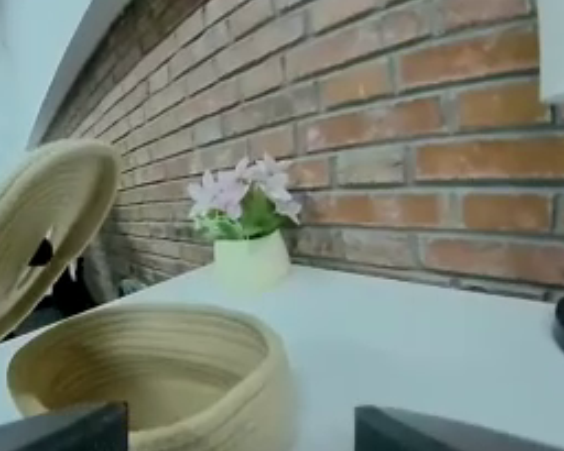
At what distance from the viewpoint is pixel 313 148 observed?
0.54 meters

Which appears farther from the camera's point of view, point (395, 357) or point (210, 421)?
point (395, 357)

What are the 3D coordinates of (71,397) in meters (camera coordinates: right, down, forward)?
(-0.178, 0.148, 0.228)

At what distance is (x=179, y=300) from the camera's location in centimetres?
51.9

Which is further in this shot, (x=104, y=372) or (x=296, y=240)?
(x=296, y=240)

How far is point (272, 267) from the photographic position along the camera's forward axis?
1.749ft

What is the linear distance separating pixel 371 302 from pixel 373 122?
24.6 cm

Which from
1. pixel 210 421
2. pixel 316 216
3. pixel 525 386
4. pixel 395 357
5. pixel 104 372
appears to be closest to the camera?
pixel 210 421

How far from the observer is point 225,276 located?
21.99 inches

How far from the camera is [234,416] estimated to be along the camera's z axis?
0.14 m

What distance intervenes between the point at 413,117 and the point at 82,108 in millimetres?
1460

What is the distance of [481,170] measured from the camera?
0.38 metres

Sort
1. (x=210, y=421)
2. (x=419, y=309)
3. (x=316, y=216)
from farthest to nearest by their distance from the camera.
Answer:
(x=316, y=216)
(x=419, y=309)
(x=210, y=421)

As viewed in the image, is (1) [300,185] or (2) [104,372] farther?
(1) [300,185]

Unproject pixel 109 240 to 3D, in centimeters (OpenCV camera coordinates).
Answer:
(-83.6, 6.7, 146.8)

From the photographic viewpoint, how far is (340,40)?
17.96 inches

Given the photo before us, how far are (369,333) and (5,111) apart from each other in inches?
121.43

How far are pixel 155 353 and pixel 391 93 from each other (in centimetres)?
42.1

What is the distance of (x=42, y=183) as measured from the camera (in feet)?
0.62

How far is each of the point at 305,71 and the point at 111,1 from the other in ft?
2.09

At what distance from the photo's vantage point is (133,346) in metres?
0.27

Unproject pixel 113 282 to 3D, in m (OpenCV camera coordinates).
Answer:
(-0.896, 0.302, 1.604)

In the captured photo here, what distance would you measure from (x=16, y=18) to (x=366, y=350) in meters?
2.58
